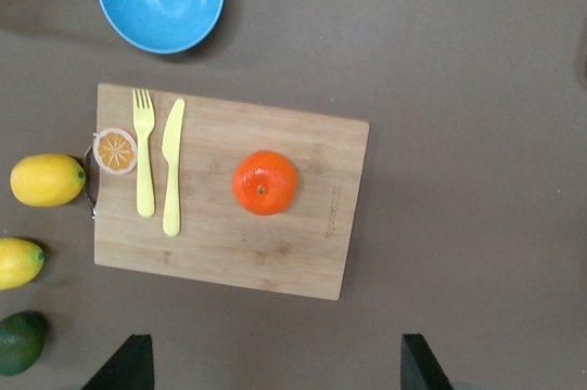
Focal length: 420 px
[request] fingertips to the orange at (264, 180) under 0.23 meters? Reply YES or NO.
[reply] NO
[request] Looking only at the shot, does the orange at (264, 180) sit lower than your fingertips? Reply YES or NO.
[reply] NO
